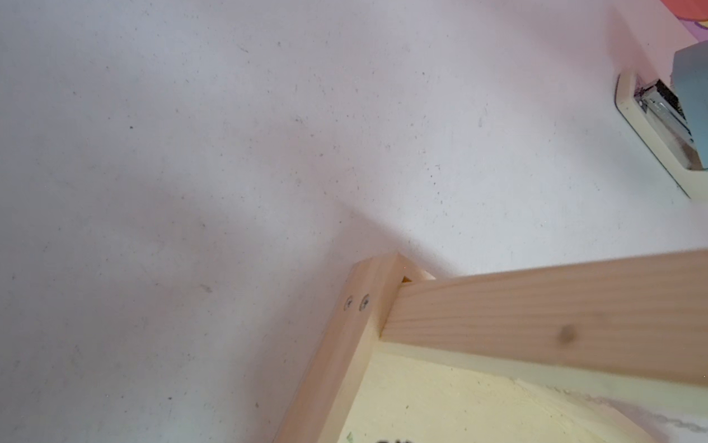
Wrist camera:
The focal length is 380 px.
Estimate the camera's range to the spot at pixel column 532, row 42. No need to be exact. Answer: 10 inches
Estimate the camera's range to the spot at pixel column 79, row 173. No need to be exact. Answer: 5 inches
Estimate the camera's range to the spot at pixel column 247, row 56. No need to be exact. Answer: 7 inches
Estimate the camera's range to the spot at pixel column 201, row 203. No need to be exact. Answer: 6 inches
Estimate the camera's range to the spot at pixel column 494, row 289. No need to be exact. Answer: 4 inches
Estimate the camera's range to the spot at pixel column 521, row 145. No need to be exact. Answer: 9 inches
